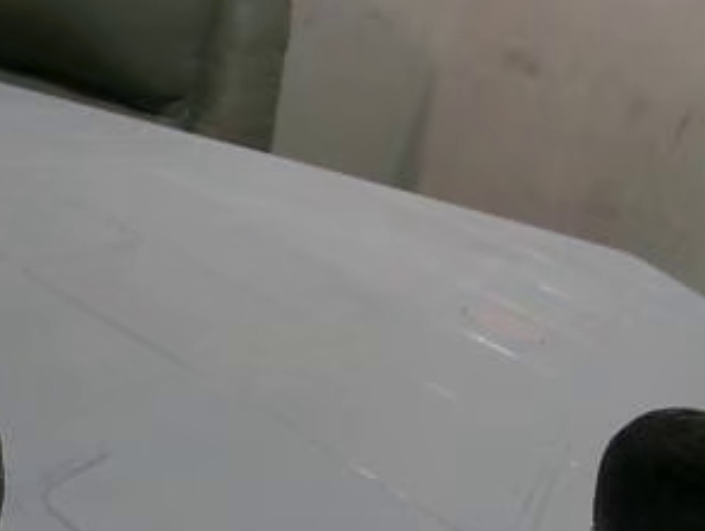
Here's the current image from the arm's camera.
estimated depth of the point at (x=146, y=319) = 0.376 meters
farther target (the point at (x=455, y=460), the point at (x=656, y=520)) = the point at (x=455, y=460)
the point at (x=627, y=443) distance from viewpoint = 0.102 meters
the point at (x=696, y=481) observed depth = 0.089 meters
